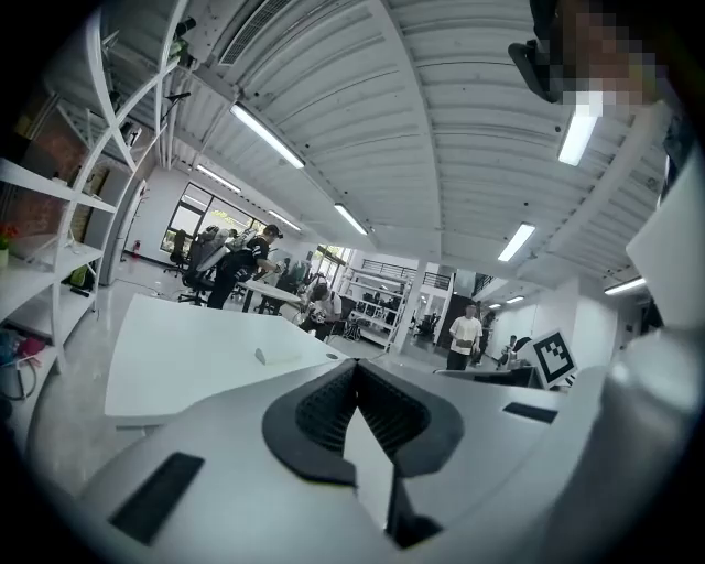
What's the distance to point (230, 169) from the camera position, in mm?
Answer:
2789 millimetres
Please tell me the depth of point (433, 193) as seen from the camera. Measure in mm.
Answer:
2054 millimetres
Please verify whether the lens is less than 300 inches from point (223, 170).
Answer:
yes
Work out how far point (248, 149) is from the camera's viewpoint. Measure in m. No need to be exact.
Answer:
2.28 metres
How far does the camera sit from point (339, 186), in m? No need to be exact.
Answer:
2.93 metres
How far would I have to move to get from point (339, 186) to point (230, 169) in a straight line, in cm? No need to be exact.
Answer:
255 centimetres
